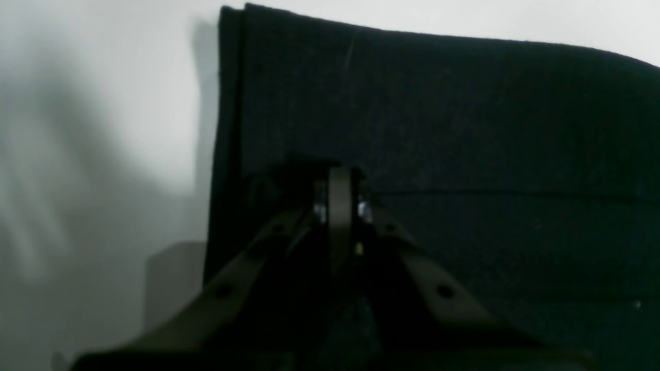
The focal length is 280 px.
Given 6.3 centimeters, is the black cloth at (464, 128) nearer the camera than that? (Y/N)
N
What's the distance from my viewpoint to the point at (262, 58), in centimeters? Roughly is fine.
12 centimeters
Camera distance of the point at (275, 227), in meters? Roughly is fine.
0.09 meters
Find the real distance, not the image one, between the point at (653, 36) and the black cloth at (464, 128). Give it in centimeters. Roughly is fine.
12 centimeters
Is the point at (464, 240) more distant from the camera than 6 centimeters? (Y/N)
Y
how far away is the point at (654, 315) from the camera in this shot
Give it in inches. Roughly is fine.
5 inches
